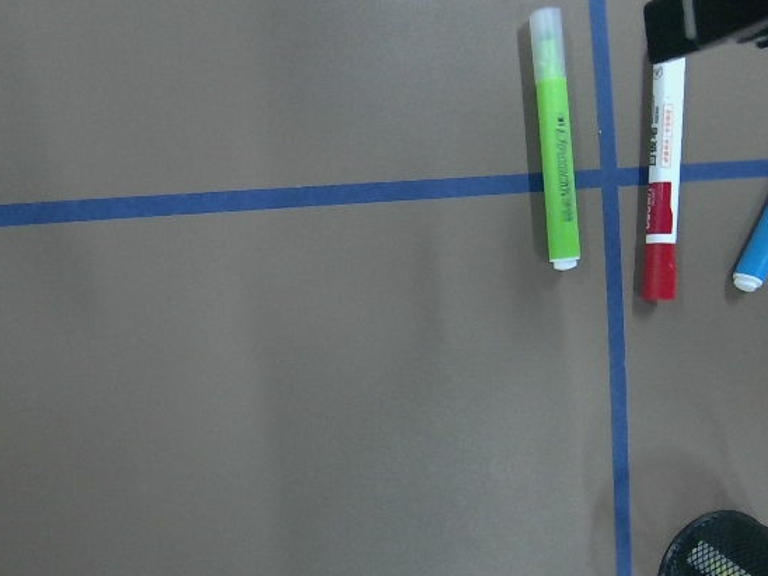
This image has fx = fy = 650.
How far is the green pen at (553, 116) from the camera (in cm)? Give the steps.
True size ≈ 13.6 cm
Endpoints: (545, 9), (566, 270)
Apparent size = √((566 − 545)² + (270 − 9)²) = 262 px
Depth = focal length × true size / apparent size = 650 × 13.6 / 262 = 33.7 cm
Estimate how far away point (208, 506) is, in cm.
32.6
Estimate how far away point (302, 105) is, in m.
0.32
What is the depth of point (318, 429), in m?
0.33
